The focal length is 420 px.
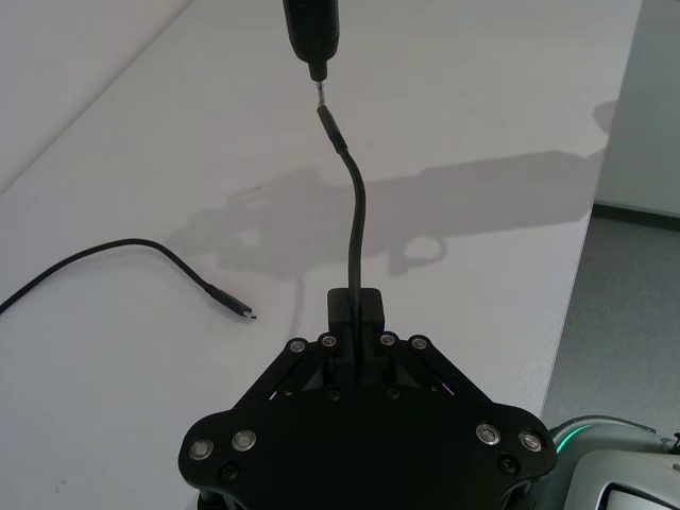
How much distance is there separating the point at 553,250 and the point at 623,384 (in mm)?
930

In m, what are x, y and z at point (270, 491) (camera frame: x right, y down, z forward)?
(-0.014, 0.049, 0.087)

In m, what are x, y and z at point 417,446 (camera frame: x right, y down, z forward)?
(0.018, 0.044, 0.097)

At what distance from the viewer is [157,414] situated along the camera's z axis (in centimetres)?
25.2

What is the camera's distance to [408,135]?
1.233 ft

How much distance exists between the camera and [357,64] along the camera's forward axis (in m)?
0.466

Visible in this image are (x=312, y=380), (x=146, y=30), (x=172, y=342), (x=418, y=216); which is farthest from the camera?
(x=146, y=30)

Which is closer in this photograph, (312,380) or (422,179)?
(312,380)

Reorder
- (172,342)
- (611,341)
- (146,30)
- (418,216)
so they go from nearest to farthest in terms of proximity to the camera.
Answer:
(172,342) < (418,216) < (146,30) < (611,341)

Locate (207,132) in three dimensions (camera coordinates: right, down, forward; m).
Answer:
(-0.131, -0.124, 0.415)

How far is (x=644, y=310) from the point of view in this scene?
3.545 ft

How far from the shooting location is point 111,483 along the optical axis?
0.231 meters

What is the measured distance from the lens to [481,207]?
1.024 feet

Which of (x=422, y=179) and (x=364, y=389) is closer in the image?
(x=364, y=389)

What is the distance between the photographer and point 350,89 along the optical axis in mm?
438

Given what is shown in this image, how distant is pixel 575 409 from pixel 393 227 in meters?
0.901

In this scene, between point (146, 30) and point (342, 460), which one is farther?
point (146, 30)

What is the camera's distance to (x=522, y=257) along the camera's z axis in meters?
0.281

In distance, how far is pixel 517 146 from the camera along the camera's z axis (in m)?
0.346

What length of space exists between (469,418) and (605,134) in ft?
1.078

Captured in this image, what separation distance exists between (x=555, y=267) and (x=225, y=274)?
0.228 meters

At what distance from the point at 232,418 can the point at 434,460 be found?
0.163 ft

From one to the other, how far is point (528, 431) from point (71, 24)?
0.551 metres
